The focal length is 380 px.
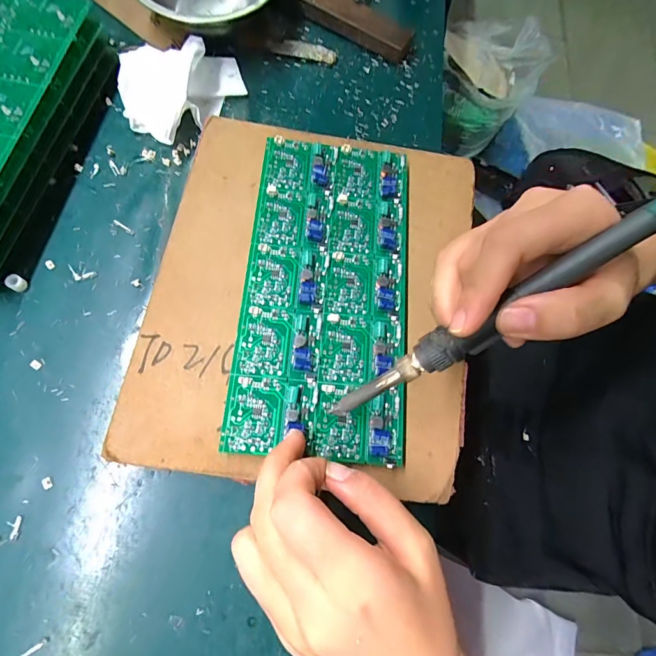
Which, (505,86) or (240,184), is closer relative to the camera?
(240,184)

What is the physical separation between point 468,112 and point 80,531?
744mm

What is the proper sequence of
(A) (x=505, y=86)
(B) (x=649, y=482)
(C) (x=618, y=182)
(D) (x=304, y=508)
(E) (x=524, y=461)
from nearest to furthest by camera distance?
(D) (x=304, y=508) < (B) (x=649, y=482) < (E) (x=524, y=461) < (C) (x=618, y=182) < (A) (x=505, y=86)

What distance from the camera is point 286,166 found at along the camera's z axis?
0.908 feet

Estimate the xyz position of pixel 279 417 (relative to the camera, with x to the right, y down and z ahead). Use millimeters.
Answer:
(-29, 53, 223)

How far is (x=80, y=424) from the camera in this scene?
0.237 meters

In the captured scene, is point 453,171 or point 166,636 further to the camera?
point 453,171

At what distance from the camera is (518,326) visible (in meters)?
0.166

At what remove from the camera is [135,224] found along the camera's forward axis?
28.1 cm

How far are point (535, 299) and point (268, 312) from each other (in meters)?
0.151

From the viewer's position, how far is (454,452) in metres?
0.235

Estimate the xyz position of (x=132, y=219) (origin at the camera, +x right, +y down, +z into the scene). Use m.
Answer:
(-0.147, -0.082, 0.283)

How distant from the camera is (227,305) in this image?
25.1cm

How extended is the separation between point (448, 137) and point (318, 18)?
1.247 ft

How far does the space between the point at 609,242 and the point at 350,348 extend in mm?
140

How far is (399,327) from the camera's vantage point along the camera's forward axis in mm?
242

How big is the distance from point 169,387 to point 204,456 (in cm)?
4.7

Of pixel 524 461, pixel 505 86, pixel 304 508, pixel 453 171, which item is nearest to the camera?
pixel 304 508

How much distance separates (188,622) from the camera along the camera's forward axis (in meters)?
0.212

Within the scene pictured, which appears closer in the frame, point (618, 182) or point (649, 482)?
point (649, 482)

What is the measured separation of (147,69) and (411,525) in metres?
0.378

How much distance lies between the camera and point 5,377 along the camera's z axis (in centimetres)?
24.1

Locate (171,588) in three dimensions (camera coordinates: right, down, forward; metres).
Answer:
(-0.090, 0.150, 0.216)
